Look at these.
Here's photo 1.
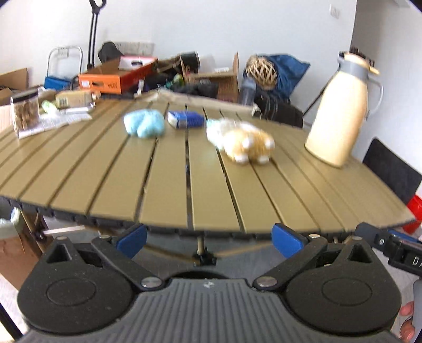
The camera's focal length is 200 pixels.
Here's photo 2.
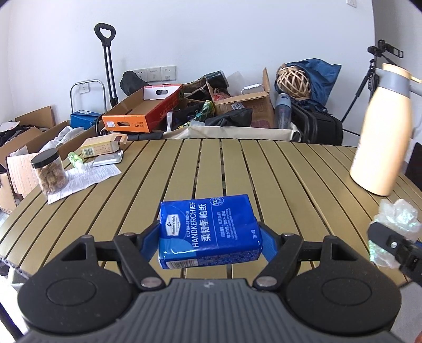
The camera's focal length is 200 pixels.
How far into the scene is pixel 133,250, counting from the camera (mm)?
80 mm.
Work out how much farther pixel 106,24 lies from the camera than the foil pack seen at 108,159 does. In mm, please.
142 mm.
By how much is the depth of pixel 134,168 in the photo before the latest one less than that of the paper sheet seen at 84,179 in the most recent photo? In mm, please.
151 mm.
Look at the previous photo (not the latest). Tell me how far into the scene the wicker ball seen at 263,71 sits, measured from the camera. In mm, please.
975 mm.
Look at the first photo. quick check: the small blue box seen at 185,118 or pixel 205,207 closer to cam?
Pixel 205,207.
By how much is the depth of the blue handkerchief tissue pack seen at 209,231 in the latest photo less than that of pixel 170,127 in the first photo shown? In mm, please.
317 mm.
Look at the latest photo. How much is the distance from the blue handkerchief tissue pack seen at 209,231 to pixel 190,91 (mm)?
1006 mm.
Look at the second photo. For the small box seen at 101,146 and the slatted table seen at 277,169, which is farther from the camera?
The small box.
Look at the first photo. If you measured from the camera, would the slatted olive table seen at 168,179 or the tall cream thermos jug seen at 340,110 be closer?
The slatted olive table.
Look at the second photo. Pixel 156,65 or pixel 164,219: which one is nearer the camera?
Pixel 164,219.
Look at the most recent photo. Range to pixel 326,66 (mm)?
800 mm.
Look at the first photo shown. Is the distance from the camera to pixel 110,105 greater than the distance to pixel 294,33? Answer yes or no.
No.
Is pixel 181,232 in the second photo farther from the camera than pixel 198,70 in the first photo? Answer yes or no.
No.
